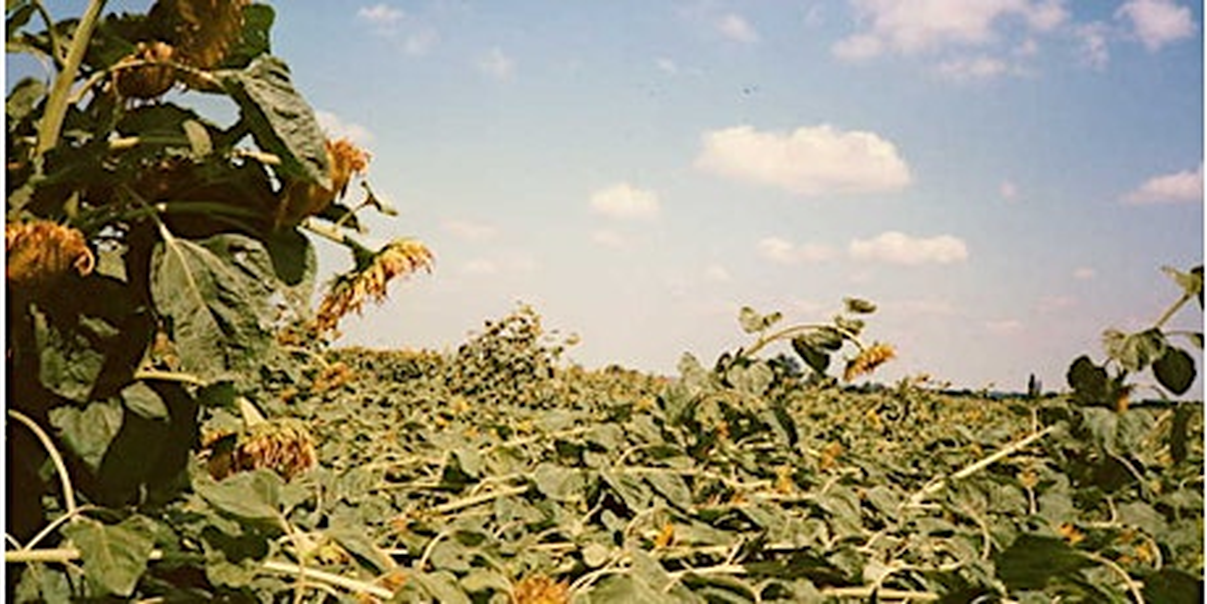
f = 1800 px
[request] i wonder if the green leaf located at (x=216, y=303) is wider than 0.4 feet
[reply] Yes.
[request] Please, the length of the dried sunflower head located at (x=371, y=279)? Reply in plain English.
[reply] 0.7 feet.
[request] If I'm looking through this camera, how far away is the dried sunflower head located at (x=371, y=279)? Reply in plain English.
[reply] Its depth is about 9.1 feet.
